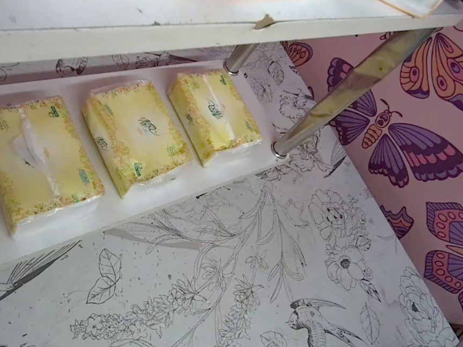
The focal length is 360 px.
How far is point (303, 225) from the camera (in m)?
0.603
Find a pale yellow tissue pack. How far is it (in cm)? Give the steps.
Location: (28, 139)
Edge pixels: (9, 107), (57, 210)
Size in pixels = sqrt((57 - 9)**2 + (210 - 107)**2) = 114 px
Actual size ~ 11.6 cm
Distance from the camera = focal length * actual size / size in pixels = 360 * 11.6 / 114 = 36.6 cm
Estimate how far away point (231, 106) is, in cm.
50.9
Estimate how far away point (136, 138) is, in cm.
42.8
